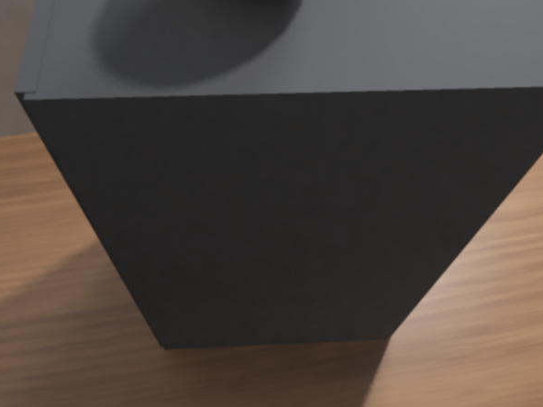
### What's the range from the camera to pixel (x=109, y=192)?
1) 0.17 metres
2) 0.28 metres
2

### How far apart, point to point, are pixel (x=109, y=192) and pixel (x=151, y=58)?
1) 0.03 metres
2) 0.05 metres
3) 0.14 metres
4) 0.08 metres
4

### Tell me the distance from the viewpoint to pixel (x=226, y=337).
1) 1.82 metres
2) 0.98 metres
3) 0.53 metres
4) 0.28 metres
3

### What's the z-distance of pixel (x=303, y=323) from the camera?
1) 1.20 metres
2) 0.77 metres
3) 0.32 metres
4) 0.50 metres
4

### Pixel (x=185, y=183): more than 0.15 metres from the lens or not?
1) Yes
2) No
1

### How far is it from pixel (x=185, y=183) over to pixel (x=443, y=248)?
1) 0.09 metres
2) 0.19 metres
2

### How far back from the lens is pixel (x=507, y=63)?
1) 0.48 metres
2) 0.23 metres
2

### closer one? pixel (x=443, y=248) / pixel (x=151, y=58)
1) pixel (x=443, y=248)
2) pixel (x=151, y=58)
2

